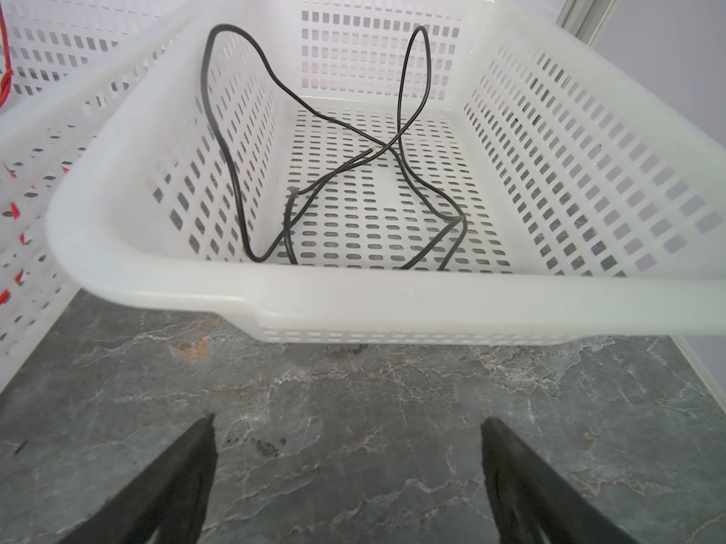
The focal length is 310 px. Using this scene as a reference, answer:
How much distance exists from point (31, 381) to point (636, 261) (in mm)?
313

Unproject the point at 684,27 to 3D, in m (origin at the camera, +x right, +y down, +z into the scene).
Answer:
(0.275, -0.197, 0.270)

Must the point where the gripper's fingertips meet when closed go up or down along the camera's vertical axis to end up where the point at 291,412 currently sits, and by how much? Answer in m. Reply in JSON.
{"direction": "down", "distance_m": 0.020}

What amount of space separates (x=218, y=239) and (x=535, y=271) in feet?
0.675

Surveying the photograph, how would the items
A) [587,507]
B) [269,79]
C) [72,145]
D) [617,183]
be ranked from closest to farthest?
[587,507] < [72,145] < [617,183] < [269,79]

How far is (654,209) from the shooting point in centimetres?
16.4

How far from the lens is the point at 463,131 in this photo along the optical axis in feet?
1.077

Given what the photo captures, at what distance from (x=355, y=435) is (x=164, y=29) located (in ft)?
0.733

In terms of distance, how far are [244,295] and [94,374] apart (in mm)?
142

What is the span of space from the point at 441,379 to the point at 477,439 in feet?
0.102

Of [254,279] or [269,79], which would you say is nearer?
[254,279]

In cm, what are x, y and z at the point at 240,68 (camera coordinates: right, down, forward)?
(-8.4, -13.1, 20.0)

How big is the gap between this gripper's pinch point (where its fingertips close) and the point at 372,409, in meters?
0.071

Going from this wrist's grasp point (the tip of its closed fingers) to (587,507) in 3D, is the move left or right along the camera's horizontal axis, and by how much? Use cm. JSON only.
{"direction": "right", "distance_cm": 5.2}

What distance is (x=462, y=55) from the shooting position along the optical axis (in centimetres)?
32.5

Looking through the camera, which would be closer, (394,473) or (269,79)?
(394,473)

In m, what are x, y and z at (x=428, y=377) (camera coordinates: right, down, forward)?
(0.037, 0.056, 0.177)

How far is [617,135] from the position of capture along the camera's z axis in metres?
0.185

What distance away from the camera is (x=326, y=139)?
294mm

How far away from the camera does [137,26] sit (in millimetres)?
224

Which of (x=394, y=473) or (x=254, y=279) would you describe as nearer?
(x=254, y=279)

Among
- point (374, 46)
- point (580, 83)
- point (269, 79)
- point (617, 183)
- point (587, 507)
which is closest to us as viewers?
point (587, 507)

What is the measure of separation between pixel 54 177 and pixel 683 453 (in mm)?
332

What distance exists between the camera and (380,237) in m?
0.227

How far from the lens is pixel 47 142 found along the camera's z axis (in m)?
0.104

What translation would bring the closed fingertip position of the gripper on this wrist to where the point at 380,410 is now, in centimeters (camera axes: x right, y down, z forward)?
(1.5, 2.0, 6.7)

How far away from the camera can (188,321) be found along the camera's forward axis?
0.174 m
